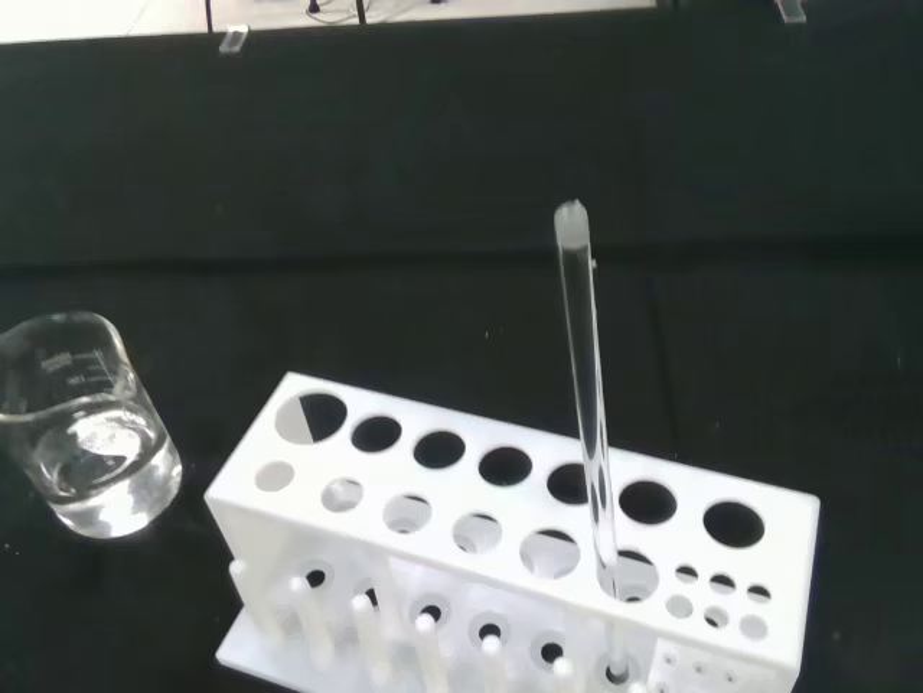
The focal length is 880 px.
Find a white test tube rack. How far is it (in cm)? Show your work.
Pixel: (411, 559)
Endpoints: (212, 512), (801, 650)
Span in pixels = sqrt((801 - 212)**2 + (650 - 512)**2) = 605 px
Physical span ~ 22.5 cm
Distance = focal length * physical span / span in pixels = 880 * 22.5 / 605 = 32.7 cm
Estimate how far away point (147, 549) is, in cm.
43.9
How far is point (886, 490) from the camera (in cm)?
43.2
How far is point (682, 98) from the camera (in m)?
0.687
